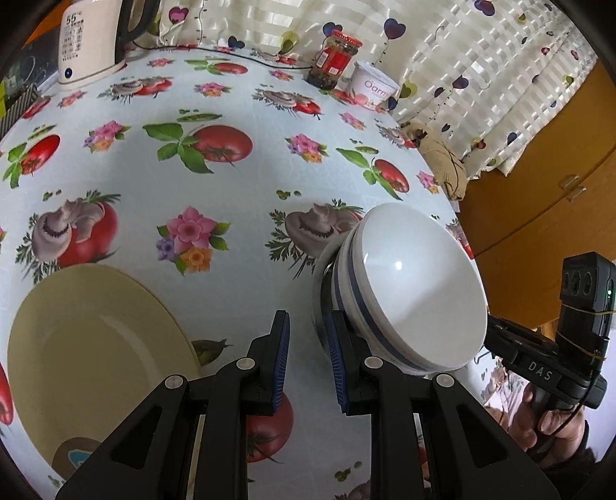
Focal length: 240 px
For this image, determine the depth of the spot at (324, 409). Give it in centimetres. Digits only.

15.0

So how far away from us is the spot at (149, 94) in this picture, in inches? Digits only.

8.3

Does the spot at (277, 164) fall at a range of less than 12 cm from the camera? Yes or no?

no

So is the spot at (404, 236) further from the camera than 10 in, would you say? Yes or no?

no

